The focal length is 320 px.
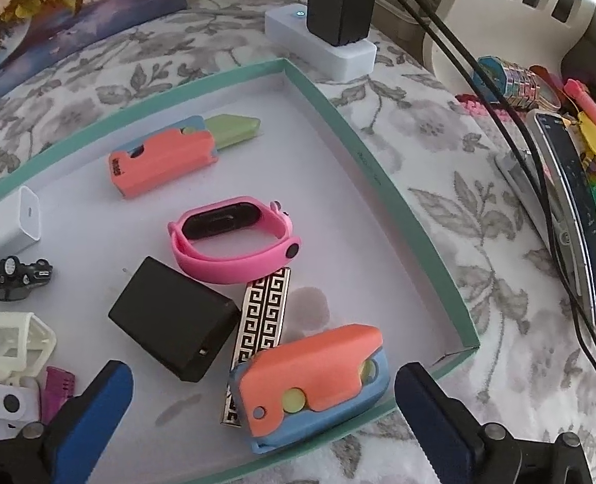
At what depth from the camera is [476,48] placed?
0.870 ft

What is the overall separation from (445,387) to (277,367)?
102 millimetres

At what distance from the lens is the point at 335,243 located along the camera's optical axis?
0.588 feet

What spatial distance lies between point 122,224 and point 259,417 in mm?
143

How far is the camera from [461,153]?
0.224 metres

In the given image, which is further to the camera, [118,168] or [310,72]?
[310,72]

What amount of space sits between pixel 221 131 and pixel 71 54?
318mm

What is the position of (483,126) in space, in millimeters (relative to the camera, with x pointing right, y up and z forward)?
(180, 113, 254)

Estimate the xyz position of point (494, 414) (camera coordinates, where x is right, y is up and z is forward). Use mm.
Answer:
(122, -97, 142)

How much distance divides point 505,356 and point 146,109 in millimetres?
290

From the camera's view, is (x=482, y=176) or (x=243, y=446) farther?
(x=482, y=176)

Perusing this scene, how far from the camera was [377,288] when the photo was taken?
0.555 ft

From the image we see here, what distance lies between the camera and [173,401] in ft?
0.447

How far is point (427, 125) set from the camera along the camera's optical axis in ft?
0.768

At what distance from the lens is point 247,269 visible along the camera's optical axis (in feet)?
0.464

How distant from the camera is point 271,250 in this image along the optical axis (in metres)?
0.143

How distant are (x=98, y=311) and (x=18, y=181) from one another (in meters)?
0.133

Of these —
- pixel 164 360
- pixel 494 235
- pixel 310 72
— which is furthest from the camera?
pixel 310 72

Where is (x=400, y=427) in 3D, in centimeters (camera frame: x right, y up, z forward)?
(5.6, -9.5, 13.9)

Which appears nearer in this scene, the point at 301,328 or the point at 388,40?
the point at 301,328

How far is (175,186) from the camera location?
0.622 feet

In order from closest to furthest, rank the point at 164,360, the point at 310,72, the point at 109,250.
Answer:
1. the point at 164,360
2. the point at 109,250
3. the point at 310,72

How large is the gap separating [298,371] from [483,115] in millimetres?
299
